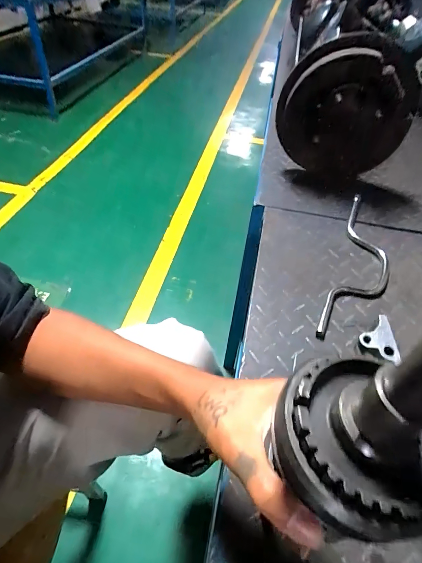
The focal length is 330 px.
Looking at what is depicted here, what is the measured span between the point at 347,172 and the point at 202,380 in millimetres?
719

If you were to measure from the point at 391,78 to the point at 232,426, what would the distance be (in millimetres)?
698

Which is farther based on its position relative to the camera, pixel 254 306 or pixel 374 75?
pixel 374 75

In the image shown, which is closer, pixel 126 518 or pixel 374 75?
pixel 374 75

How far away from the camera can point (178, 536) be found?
33.97 inches

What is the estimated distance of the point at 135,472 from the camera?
3.149 feet

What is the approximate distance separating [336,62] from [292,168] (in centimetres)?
24.8

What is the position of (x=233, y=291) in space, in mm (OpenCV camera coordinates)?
(100, 42, 1438)

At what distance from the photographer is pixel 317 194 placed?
0.736 m

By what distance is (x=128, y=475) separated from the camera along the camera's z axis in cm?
95.5

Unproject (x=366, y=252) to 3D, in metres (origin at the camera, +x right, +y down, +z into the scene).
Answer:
(0.279, -0.052, 0.594)

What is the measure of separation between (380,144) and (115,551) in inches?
46.72

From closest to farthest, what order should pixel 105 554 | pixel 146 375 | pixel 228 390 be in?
pixel 228 390
pixel 146 375
pixel 105 554

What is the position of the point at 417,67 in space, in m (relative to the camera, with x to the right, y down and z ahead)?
(0.688, -0.713, 1.097)

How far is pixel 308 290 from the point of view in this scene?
527 millimetres

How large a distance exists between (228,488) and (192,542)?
68.2 cm

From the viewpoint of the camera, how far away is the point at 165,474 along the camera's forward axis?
37.66 inches

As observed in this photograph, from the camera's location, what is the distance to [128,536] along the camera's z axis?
859 mm

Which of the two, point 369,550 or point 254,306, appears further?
point 254,306

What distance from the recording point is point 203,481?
94.0 centimetres

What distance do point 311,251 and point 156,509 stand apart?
2.671 ft

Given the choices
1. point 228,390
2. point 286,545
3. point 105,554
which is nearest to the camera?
point 228,390

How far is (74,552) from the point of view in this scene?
828mm
